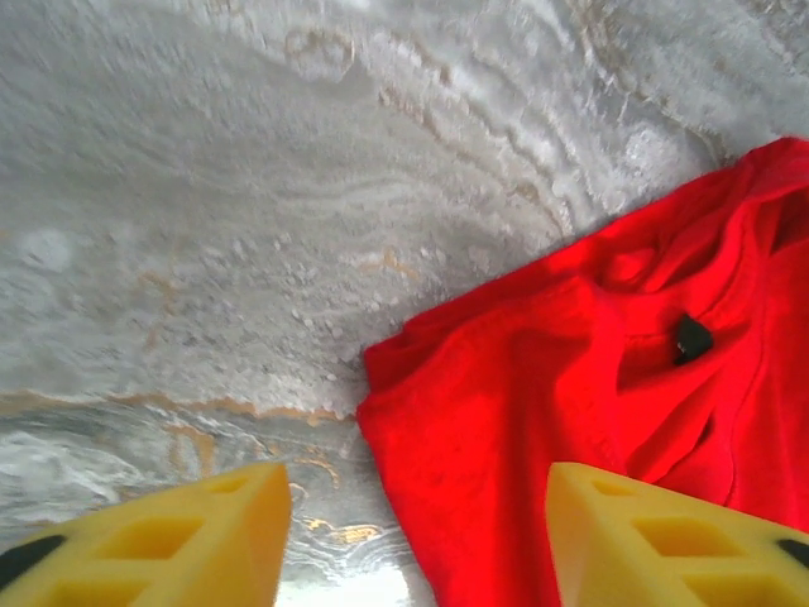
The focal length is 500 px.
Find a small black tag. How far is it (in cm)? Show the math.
Pixel: (695, 340)
Opposite edges: (677, 339), (713, 341)
Span in the image = √((713 - 677)² + (341 - 339)²) = 36 px
Real span ≈ 1.3 cm
Depth = focal length · real span / span in the image = 500 · 1.3 / 36 = 18.1 cm
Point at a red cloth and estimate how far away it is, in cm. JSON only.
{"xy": [544, 367], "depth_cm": 13.8}
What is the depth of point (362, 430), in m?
0.139
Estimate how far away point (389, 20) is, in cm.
16.2
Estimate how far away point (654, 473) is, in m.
0.171
